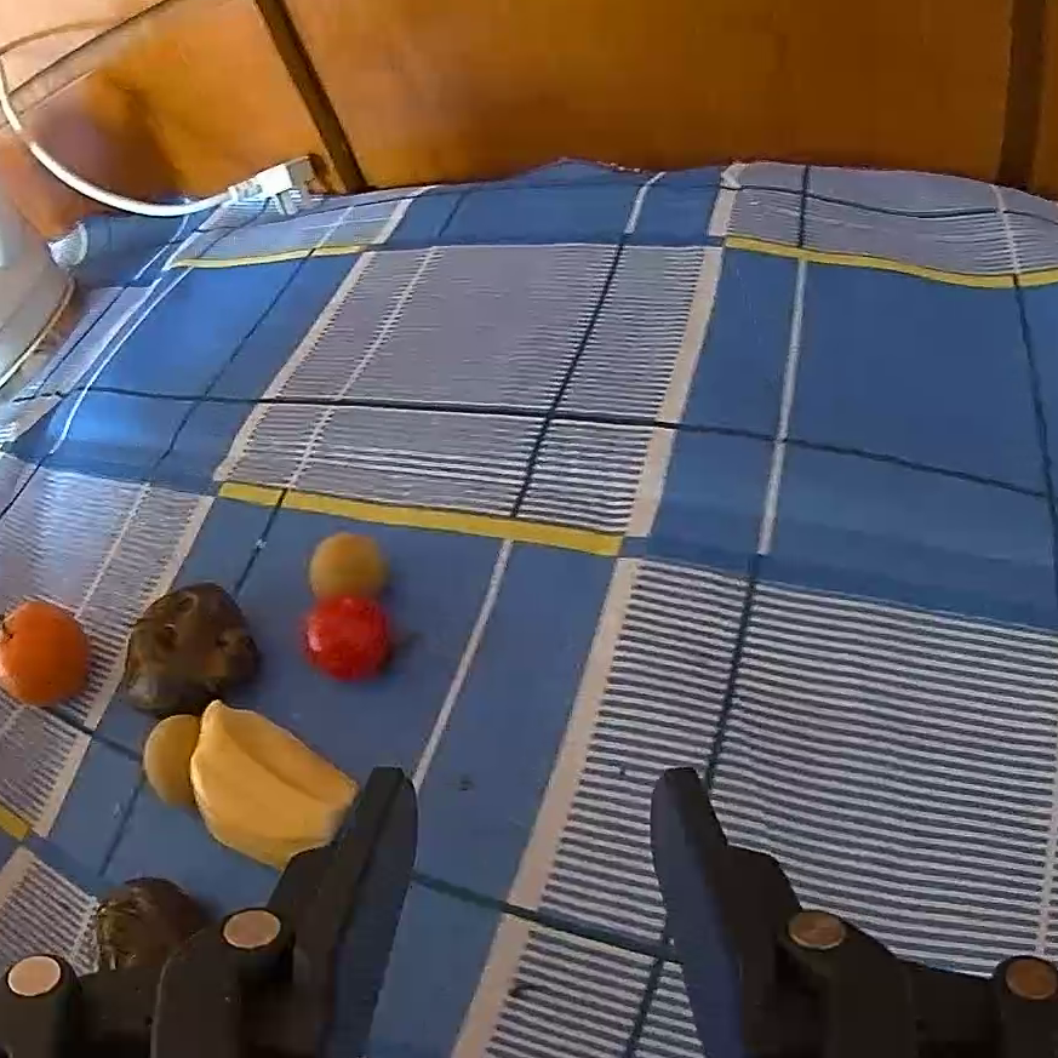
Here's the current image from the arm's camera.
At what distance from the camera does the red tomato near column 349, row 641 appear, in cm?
Roughly 21.3 cm from the viewpoint.
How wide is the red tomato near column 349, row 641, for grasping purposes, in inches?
Approximately 1.0 in.
